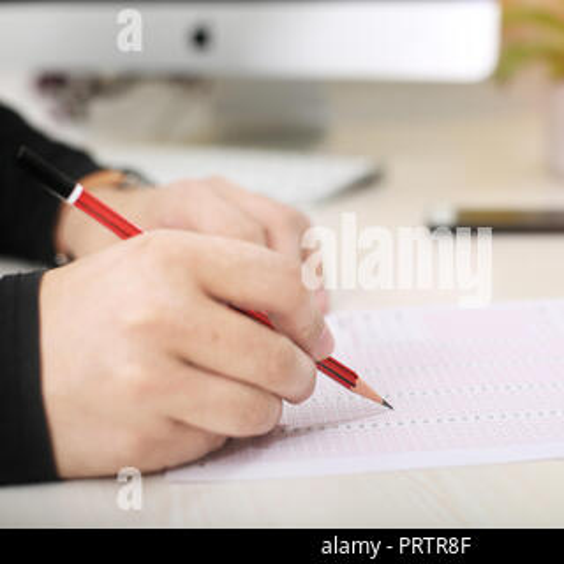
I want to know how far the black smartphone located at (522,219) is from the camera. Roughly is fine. 0.81 metres.
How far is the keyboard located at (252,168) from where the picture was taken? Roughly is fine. 0.91 metres.
